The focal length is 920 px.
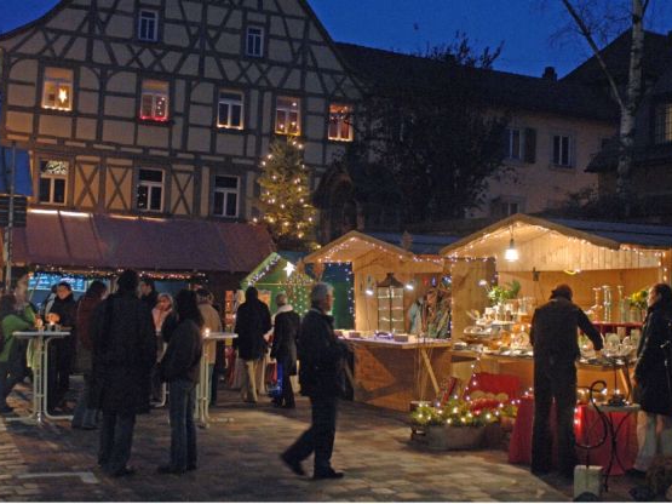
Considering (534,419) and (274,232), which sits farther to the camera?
(274,232)

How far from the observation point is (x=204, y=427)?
33.9 ft

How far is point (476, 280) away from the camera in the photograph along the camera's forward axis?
41.5 feet

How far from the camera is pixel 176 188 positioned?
2633 cm

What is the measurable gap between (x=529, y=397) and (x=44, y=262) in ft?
57.6

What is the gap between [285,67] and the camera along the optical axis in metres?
27.6

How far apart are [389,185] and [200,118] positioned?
6.65 m

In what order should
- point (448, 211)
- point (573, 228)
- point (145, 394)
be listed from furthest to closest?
point (448, 211), point (573, 228), point (145, 394)

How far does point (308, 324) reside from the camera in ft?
24.9

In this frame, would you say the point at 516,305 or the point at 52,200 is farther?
the point at 52,200

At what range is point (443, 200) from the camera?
23.3 meters

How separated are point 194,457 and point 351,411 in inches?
181

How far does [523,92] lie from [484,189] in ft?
20.2

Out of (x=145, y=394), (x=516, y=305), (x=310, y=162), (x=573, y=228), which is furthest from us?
(x=310, y=162)

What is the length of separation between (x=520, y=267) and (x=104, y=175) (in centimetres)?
1575

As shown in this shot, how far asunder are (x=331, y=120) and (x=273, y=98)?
75.6 inches

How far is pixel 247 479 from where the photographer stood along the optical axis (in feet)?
24.5

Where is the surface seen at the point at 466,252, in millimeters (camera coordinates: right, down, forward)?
(1769, 8, 12489)

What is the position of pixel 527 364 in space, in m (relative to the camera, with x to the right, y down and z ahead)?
(2.26, 1.33, 10.93)

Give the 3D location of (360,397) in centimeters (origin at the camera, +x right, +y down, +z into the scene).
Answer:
(34, 207, 1311)

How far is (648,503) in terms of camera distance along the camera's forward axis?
6.98m

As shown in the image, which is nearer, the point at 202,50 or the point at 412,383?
the point at 412,383

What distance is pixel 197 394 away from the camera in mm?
10967
